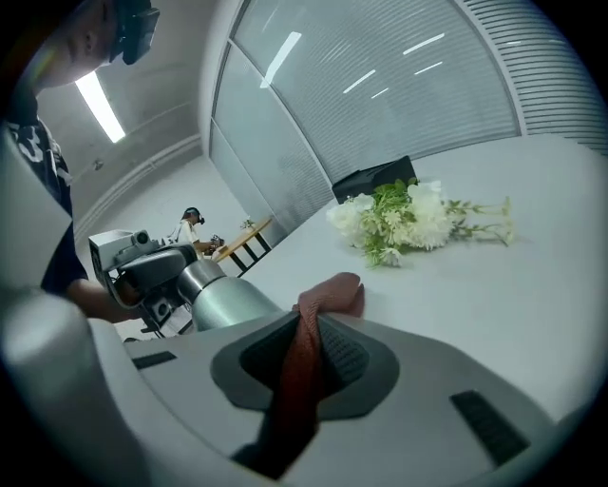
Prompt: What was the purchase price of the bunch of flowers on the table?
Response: The purchase price of the flowers cannot be determined from the photograph.

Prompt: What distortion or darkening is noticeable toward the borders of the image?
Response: The image exhibits wide-angle fisheye distortion, with dark, rounded corners.

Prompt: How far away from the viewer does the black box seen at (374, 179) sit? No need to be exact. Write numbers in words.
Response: twenty-nine centimetres

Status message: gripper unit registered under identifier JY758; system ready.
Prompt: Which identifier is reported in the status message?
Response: The identifier is JY758.

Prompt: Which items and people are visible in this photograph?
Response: The photograph shows white flowers with greenery, a black box-like object, a reddish fabric-like item, gripper equipment, tables, and two people.

